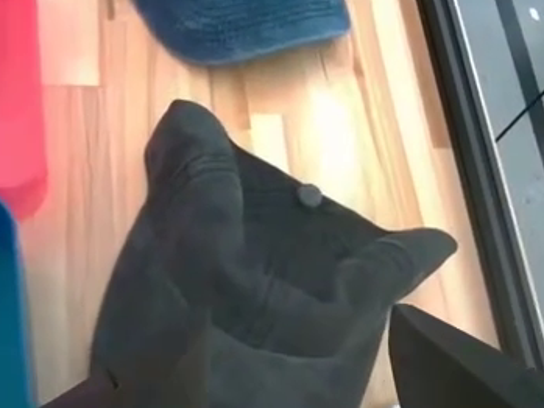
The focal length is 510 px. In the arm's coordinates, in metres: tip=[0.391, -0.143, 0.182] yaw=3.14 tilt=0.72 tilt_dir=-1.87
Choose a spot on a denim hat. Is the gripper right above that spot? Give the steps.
Denim hat: at (231, 8)
Going straight down, the gripper lands at: (192, 377)
Error right in the image ≈ 0.012 m
Error up in the image ≈ 0.238 m
Image right, in the arm's axes = (cos(yaw), sin(yaw)) = (cos(3.14), sin(3.14)) = (-1.000, 0.002)
Image up, in the arm's axes = (-sin(yaw), cos(yaw)) = (-0.002, -1.000)
Move = error right * image right + error up * image up = 0.012 * (-1.000, 0.002) + 0.238 * (-0.002, -1.000) = (-0.012, -0.238) m
Target = tip + move = (0.391, -0.143) + (-0.012, -0.238) = (0.379, -0.381) m
Distance to move = sqrt((-0.012)^2 + (-0.238)^2) = 0.238 m
Lined up (within 0.02 m)? 0.238 >= 0.02, so no
